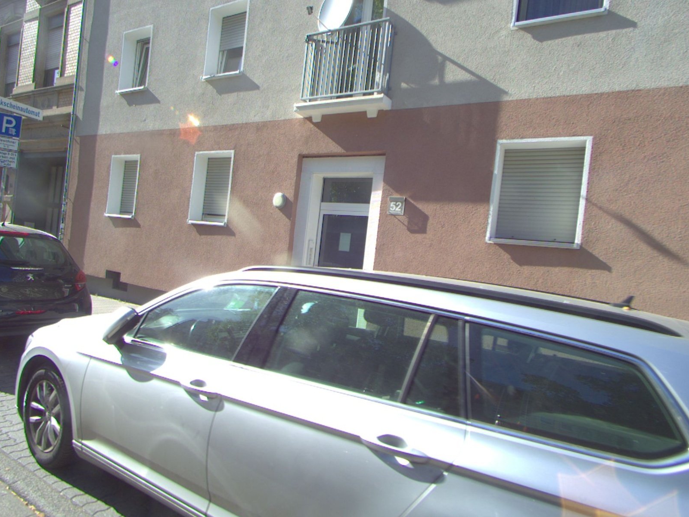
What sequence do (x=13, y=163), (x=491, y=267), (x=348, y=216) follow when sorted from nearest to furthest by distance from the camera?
(x=491, y=267) < (x=348, y=216) < (x=13, y=163)

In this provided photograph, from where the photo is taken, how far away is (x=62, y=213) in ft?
41.6

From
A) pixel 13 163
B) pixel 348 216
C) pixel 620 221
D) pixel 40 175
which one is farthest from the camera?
pixel 40 175

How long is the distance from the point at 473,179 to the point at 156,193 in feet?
21.9

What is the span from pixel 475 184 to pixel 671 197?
2156mm

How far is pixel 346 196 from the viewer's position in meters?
7.40

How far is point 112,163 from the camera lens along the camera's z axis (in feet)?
32.8

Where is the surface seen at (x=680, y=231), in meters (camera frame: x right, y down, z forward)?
(3.69, -0.29, 4.78)

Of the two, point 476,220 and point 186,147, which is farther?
point 186,147

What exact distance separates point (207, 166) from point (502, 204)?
5.94 meters

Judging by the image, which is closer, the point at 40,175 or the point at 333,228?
the point at 333,228

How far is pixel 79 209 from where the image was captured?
34.5ft

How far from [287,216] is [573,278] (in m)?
4.44

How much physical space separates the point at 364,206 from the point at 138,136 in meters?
5.81

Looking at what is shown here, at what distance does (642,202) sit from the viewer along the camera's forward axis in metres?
4.95

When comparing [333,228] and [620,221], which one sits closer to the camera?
[620,221]

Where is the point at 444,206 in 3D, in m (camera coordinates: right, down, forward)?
(1.40, -0.70, 6.05)

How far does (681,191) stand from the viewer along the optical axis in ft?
15.8

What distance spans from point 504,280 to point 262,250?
4113 millimetres

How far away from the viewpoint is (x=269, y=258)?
752 cm

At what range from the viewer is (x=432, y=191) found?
6.13m

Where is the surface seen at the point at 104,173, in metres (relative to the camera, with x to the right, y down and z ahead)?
(-5.77, -1.97, 10.12)

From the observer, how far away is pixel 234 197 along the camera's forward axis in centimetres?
801
